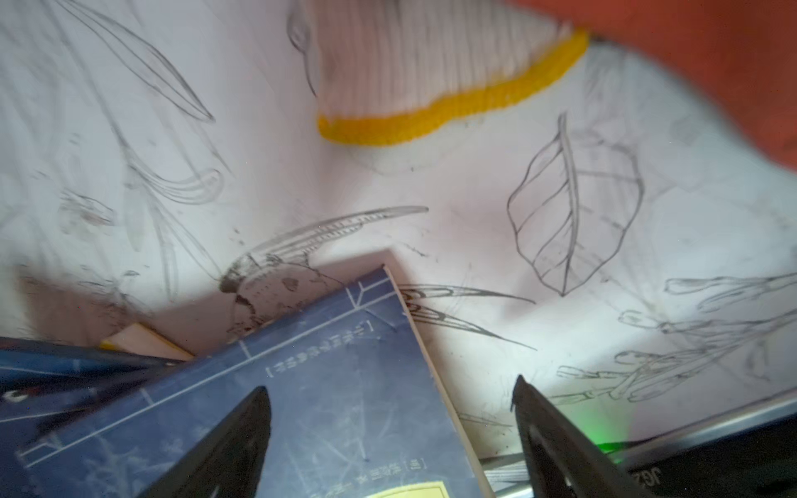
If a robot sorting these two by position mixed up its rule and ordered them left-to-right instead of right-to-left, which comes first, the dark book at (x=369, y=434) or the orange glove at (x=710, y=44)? the dark book
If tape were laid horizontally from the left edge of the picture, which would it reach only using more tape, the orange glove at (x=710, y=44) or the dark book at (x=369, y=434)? the orange glove
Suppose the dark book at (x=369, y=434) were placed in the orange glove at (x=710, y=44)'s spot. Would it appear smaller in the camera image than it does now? no
